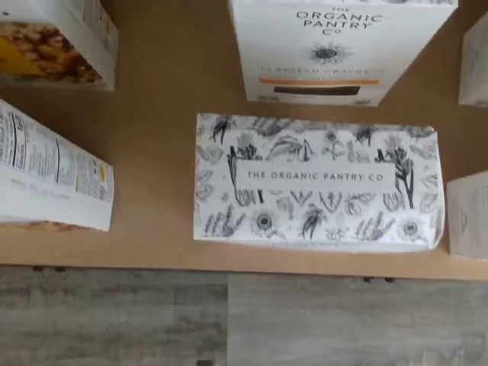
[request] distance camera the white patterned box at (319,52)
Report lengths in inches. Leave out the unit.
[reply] 12.0
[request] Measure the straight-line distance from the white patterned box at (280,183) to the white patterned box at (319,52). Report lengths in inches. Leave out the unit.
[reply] 4.8
